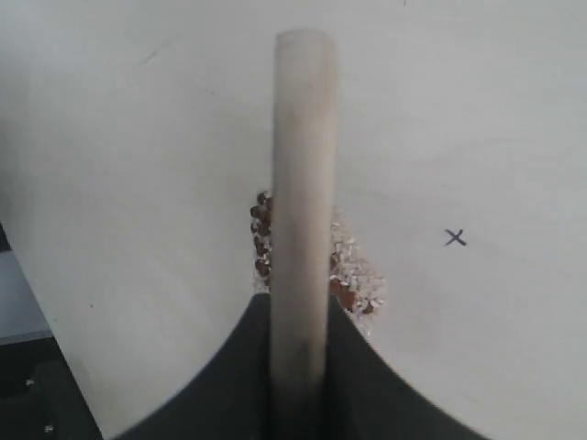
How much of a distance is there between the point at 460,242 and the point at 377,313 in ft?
0.18

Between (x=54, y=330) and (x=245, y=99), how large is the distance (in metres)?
0.41

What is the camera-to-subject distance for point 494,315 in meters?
0.18

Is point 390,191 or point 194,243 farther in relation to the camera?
point 194,243

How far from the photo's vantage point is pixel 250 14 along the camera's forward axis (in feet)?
1.00

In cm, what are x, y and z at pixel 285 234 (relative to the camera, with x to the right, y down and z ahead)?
(-0.1, 0.6, 8.2)

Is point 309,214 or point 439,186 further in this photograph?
point 439,186

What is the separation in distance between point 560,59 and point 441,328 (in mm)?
116

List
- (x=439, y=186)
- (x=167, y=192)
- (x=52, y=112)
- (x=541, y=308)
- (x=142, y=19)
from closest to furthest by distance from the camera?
(x=541, y=308), (x=439, y=186), (x=167, y=192), (x=142, y=19), (x=52, y=112)

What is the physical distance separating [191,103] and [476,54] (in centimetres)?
22.4

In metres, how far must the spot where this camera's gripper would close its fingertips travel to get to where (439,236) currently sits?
0.10

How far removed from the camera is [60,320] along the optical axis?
0.53 m

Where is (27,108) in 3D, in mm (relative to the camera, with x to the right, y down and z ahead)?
(-390, -138, 674)

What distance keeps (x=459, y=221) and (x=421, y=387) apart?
0.245 feet

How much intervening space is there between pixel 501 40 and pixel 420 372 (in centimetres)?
14.5

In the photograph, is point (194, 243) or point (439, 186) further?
point (194, 243)

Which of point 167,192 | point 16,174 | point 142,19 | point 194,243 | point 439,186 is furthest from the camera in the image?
point 16,174

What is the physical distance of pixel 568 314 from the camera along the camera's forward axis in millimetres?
162

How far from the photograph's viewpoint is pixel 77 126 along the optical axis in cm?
52.5

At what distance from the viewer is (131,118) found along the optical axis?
0.43 m

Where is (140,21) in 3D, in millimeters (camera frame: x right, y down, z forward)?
(-141, -168, 423)

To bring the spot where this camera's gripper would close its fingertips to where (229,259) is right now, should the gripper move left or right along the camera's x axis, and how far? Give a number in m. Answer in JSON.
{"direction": "left", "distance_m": 0.042}

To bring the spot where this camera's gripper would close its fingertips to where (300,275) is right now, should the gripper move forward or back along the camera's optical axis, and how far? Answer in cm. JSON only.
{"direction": "back", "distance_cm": 3.8}

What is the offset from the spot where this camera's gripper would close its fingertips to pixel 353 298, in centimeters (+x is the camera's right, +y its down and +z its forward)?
(3.1, 1.5, 10.2)

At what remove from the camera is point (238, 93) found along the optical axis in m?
0.31

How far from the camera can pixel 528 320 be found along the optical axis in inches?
6.74

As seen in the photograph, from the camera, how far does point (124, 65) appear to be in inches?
17.49
